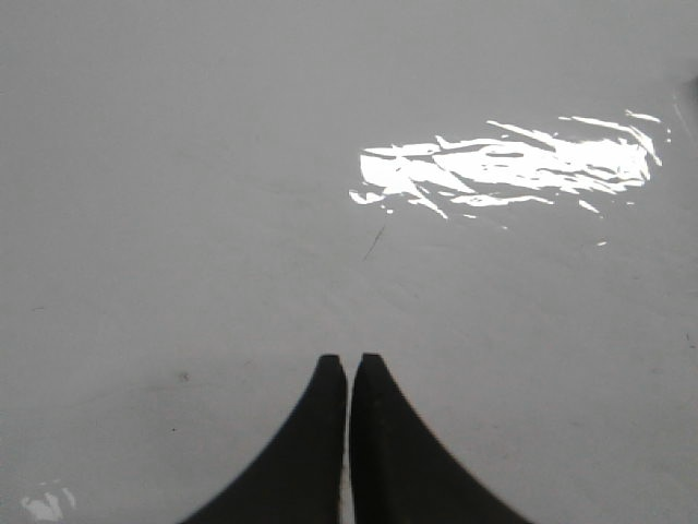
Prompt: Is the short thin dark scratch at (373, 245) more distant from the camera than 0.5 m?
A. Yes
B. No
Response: B

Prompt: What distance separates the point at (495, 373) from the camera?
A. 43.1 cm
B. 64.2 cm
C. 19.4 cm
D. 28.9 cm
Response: C

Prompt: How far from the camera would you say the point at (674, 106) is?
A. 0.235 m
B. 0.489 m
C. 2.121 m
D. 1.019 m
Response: A

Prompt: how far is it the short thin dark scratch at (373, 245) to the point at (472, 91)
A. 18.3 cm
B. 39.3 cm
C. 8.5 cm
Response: C

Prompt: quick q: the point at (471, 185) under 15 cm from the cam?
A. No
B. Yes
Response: A

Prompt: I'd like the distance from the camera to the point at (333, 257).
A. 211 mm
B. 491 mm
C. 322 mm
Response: A

